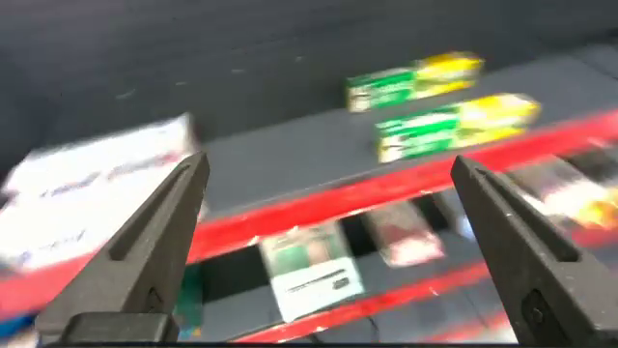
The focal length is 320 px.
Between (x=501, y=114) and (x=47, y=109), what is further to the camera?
(x=47, y=109)

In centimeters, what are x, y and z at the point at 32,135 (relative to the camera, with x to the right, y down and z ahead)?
(-39.8, -6.5, 45.4)

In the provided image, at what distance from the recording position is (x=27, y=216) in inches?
11.47

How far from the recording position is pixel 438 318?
0.91 meters

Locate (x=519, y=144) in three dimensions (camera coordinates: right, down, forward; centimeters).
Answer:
(25.5, -4.4, 38.0)

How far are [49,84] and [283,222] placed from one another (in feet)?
1.37

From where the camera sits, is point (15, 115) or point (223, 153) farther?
point (15, 115)

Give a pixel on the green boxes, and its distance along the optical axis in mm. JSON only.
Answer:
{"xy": [415, 80], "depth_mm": 437}

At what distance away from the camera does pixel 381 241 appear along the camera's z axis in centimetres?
72.0

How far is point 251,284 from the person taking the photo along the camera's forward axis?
67.3 centimetres

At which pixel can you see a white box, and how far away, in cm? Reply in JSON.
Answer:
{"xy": [97, 188], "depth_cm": 29.9}

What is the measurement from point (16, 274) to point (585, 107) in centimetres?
70.3

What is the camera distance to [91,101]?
48.9 centimetres

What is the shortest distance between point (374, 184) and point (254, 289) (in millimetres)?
421

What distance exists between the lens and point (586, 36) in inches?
20.79

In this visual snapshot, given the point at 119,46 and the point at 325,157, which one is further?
the point at 119,46

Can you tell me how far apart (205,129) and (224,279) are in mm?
374

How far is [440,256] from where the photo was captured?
69.2cm

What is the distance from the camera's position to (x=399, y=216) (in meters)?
0.73
